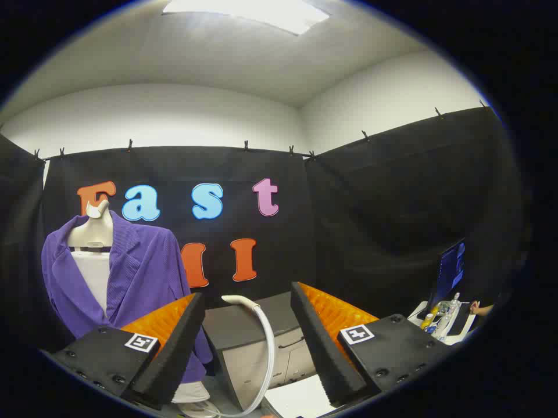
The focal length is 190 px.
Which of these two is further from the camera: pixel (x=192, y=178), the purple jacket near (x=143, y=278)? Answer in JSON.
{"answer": "pixel (x=192, y=178)"}
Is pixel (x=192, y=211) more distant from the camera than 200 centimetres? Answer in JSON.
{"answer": false}
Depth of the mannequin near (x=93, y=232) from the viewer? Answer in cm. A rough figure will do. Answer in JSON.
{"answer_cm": 31}
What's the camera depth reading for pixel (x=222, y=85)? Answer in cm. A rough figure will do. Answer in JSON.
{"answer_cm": 202}
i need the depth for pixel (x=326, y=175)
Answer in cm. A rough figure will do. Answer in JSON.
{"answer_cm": 151}
